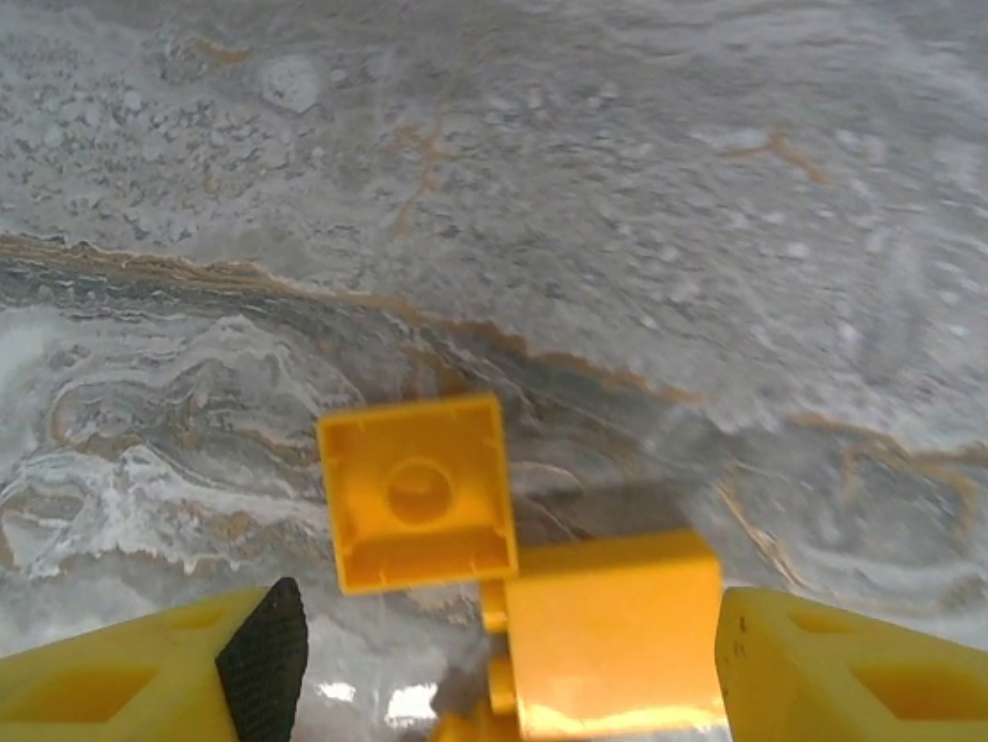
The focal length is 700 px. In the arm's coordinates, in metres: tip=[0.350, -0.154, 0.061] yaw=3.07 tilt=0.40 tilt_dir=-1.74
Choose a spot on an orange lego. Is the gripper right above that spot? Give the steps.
Orange lego: pixel (420, 512)
Going straight down, the gripper lands at: (497, 553)
Gap right in the image ~ -0.014 m
Gap up in the image ~ 0.007 m
Image right, in the arm's axes = (cos(yaw), sin(yaw)) = (cos(3.07), sin(3.07)) = (-0.997, 0.072)
Image up, in the arm's axes = (-sin(yaw), cos(yaw)) = (-0.072, -0.997)
Move = gap right * image right + gap up * image up = -0.014 * (-0.997, 0.072) + 0.007 * (-0.072, -0.997) = (0.013, -0.008) m
New position = tip + move = (0.350, -0.154) + (0.013, -0.008) = (0.363, -0.162) m
Length of the move = sqrt(0.013**2 + (-0.008)**2) = 0.015 m
Lined up (within 0.02 m)? 0.015 < 0.02, so yes
